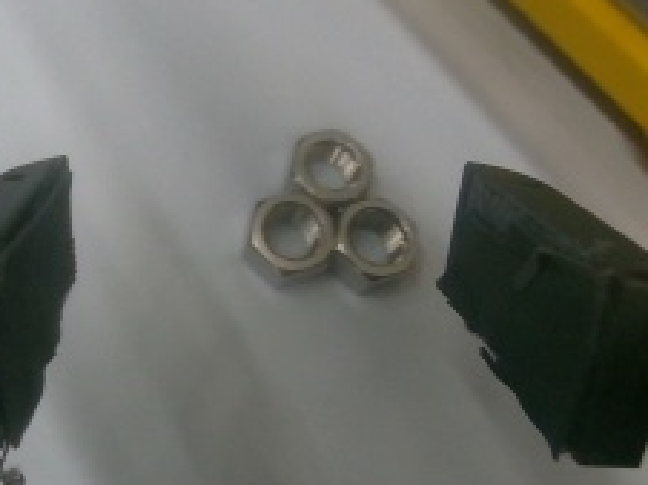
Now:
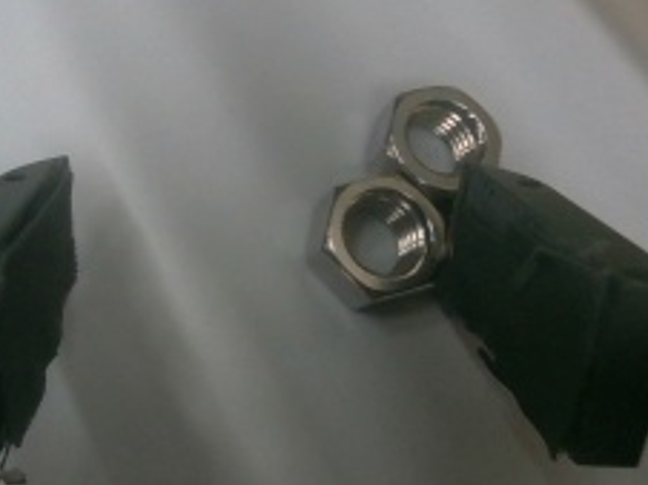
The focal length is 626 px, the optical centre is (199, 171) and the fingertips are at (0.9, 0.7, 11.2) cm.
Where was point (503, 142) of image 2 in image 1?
[376, 169]
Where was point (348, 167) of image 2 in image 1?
[269, 190]
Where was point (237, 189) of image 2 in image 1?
[189, 209]
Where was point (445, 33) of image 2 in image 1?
[337, 92]
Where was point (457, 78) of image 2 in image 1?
[344, 124]
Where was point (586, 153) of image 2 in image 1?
[441, 173]
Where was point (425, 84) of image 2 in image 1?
[321, 128]
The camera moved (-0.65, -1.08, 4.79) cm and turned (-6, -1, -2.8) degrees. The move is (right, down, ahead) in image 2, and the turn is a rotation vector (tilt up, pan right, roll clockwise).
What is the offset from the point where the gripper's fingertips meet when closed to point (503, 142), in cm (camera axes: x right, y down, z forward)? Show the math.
Same point in image 1: (376, 169)
Lens distortion: small
With the camera's turn undone = (376, 169) rotated by (6, 1, 2.8) degrees = (390, 112)
Shift in x = 390 - 503 = -113 px
Pixels from centre = 390 - 199 = 191 px
Depth = (focal length * move right - pixels from centre * move ahead) / shift = (626 * (-0.65) - 191 * 4.79) / (-113) = (-406.9 - 914.89) / (-113) = -1321.79 / (-113) = 11.7 cm
Right of the camera = (x - centre x) * depth / focal length = (503 - 199) * 11.7 / 626 = 5.7 cm
Down from the camera = (y - centre y) * depth / focal length = (142 - 171) * 11.7 / 626 = -0.5 cm
From the fingertips = (right, down, depth) - fingertips = (5.7, -0.5, 11.7) - (0.9, 0.7, 11.2) = (4.8, -1.2, 0.5) cm
Would the fingertips close on that exact spot? maybe
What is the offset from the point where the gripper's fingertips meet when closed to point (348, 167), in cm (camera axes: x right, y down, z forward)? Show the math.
Same point in image 1: (269, 190)
Lens distortion: small
With the camera's turn undone = (269, 190) rotated by (6, 1, 2.8) degrees = (281, 128)
Shift in x = 281 - 348 = -67 px
Pixels from centre = 281 - 199 = 82 px
Depth = (focal length * move right - pixels from centre * move ahead) / shift = (626 * (-0.65) - 82 * 4.79) / (-67) = (-406.9 - 392.78) / (-67) = -799.68 / (-67) = 11.9 cm
Right of the camera = (x - centre x) * depth / focal length = (348 - 199) * 11.9 / 626 = 2.8 cm
Down from the camera = (y - centre y) * depth / focal length = (167 - 171) * 11.9 / 626 = -0.1 cm
From the fingertips = (right, down, depth) - fingertips = (2.8, -0.1, 11.9) - (0.9, 0.7, 11.2) = (1.9, -0.8, 0.7) cm
Would the fingertips close on that exact spot? maybe
